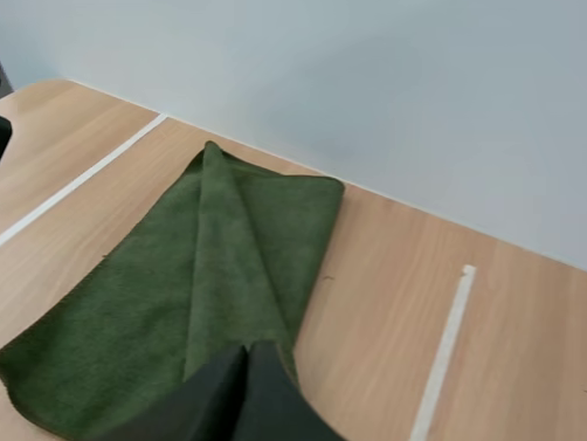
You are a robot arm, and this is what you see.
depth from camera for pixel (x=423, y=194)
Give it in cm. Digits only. 52.2
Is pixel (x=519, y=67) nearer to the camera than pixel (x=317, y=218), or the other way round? pixel (x=519, y=67)
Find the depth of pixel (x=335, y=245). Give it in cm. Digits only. 48.9
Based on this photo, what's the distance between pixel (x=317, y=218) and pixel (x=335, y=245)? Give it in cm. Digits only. 3.5
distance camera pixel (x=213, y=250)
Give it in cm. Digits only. 45.9
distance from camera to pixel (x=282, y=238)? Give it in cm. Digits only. 47.7
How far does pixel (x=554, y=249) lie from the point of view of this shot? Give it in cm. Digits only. 48.4
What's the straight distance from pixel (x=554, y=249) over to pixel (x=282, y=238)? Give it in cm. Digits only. 29.7
